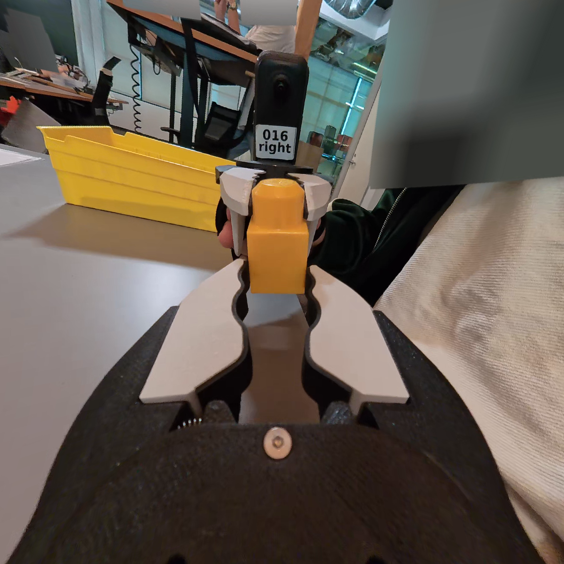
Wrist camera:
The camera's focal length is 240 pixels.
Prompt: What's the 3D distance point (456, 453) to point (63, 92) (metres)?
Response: 4.028 metres.

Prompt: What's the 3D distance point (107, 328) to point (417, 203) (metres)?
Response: 0.353 metres.

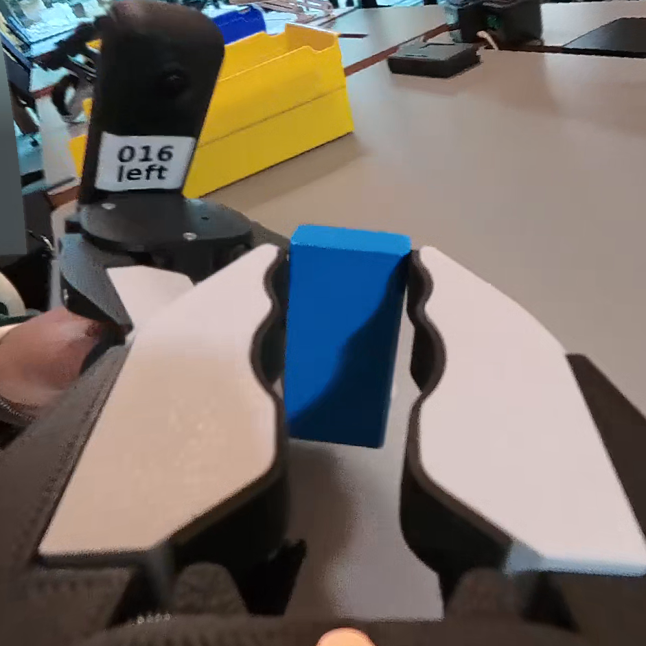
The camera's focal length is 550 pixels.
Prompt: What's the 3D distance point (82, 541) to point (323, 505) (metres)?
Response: 0.184 metres.

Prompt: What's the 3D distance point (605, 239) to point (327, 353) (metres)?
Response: 0.245 metres.

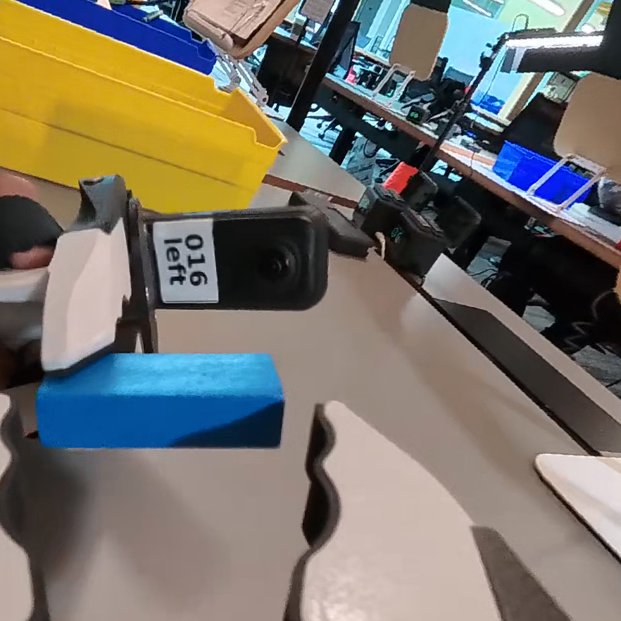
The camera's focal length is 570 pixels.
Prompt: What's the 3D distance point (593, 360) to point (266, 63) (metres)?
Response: 3.047 metres.

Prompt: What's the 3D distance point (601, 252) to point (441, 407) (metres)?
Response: 1.626 metres.

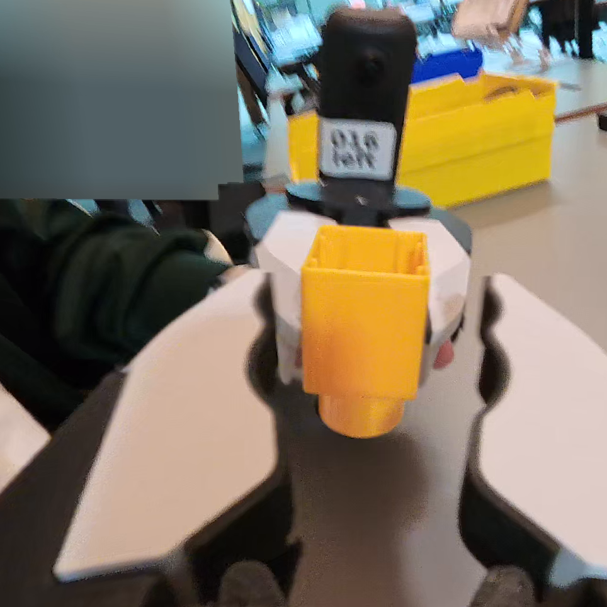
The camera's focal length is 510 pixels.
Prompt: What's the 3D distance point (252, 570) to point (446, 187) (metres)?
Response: 0.526 metres.

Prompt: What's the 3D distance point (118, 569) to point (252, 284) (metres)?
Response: 0.068 metres.

